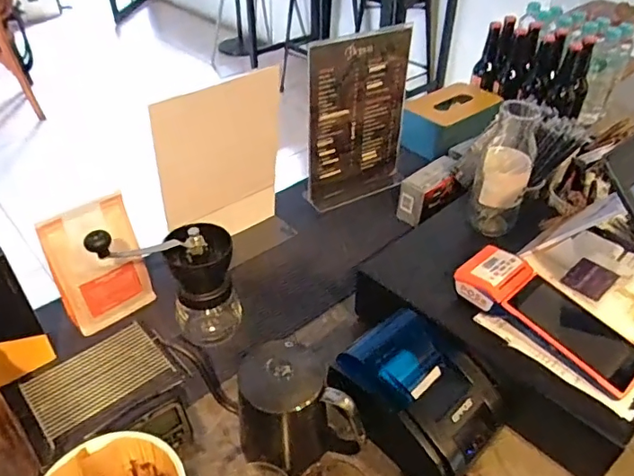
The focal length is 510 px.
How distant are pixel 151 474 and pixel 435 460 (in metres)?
0.286

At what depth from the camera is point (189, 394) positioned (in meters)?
0.652

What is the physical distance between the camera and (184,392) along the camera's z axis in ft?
2.136

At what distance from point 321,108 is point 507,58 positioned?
0.510 meters

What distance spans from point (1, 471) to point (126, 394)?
14.1cm

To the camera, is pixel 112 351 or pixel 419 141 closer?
pixel 112 351

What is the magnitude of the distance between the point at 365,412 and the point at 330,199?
450mm

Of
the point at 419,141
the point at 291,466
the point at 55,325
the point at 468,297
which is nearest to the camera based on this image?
the point at 291,466

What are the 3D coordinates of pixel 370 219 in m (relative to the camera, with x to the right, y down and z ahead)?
(0.098, -0.034, 0.931)

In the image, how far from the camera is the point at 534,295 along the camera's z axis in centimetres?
80.7

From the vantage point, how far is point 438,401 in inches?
22.10

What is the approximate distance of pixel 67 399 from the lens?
0.596 m

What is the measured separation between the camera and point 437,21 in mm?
2498

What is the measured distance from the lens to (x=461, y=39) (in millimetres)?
2517

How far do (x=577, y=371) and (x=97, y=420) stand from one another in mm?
543

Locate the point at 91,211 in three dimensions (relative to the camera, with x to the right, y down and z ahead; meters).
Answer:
(-0.294, -0.035, 0.664)

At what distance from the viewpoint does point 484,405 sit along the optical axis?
22.68 inches

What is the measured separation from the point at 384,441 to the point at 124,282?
0.418 metres

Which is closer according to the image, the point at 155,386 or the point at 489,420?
the point at 489,420

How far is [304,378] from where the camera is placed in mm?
522

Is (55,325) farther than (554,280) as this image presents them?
Yes

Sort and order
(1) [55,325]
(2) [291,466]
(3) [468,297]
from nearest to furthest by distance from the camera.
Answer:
(2) [291,466] < (3) [468,297] < (1) [55,325]

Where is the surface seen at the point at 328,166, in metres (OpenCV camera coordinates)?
(0.020, -0.130, 0.926)
